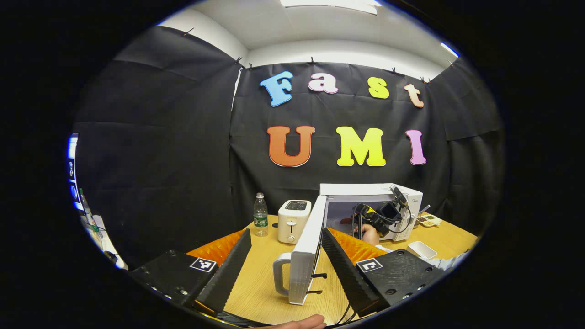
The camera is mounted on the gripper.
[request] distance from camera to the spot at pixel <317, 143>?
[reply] That's 88.9 cm.
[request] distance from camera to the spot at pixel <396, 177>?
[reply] That's 76.8 cm.
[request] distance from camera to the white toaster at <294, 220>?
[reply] That's 47.3 cm.
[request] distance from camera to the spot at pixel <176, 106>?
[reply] That's 52.7 cm.
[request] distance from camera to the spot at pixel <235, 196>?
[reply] That's 88.8 cm.
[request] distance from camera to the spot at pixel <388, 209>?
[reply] That's 31.5 cm.
